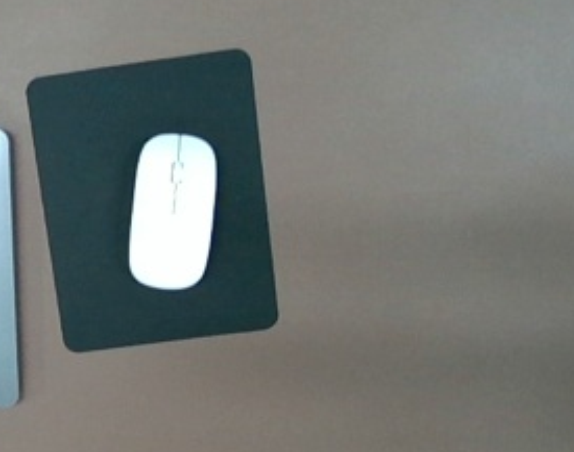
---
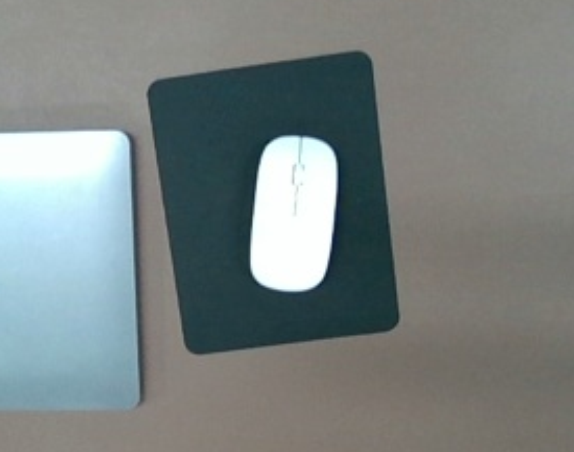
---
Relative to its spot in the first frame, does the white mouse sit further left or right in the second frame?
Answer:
right
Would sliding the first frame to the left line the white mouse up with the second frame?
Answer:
no
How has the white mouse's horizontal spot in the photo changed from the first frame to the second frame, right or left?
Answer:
right
